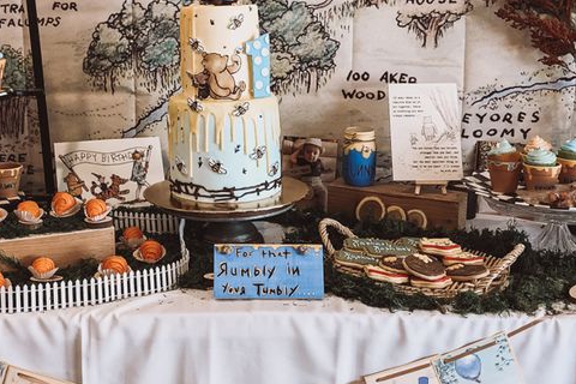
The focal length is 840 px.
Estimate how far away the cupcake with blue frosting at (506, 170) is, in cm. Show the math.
Endpoints: (503, 139), (503, 196)
Actual size ~ 12.1 cm
Size in the image = 196 - 139 = 57 px
Depth = focal length * actual size / size in the image = 840 * 12.1 / 57 = 178.3 cm
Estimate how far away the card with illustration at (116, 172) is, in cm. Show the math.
Endpoints: (56, 177), (164, 168)
Actual size ~ 25.7 cm
Size in the image = sqrt((164 - 56)**2 + (177 - 168)**2) = 108 px
Depth = focal length * actual size / size in the image = 840 * 25.7 / 108 = 199.9 cm
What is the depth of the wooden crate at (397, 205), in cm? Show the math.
Endpoints: (326, 199), (467, 211)
Actual size ~ 32.2 cm
Size in the image = sqrt((467 - 326)**2 + (211 - 199)**2) = 142 px
Depth = focal length * actual size / size in the image = 840 * 32.2 / 142 = 190.5 cm
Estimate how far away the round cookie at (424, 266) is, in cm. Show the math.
Endpoints: (403, 264), (445, 270)
Actual size ~ 8.1 cm
Size in the image = sqrt((445 - 403)**2 + (270 - 264)**2) = 42 px
Depth = focal length * actual size / size in the image = 840 * 8.1 / 42 = 162.0 cm
